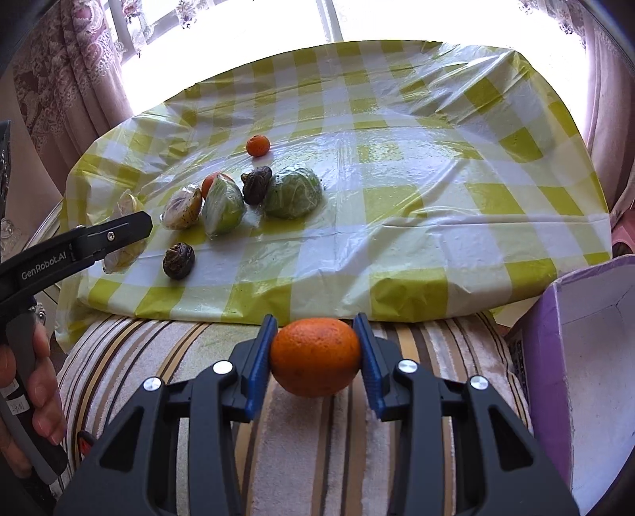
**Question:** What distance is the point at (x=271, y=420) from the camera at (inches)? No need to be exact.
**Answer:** 4 inches

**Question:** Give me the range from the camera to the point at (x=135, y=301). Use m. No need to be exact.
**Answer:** 0.21 metres

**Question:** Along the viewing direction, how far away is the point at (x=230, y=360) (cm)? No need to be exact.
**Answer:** 8 centimetres

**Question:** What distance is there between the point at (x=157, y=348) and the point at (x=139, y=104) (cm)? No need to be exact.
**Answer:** 81 centimetres

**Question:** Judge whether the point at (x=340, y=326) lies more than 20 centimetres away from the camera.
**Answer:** no

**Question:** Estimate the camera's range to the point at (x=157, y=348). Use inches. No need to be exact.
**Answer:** 6 inches

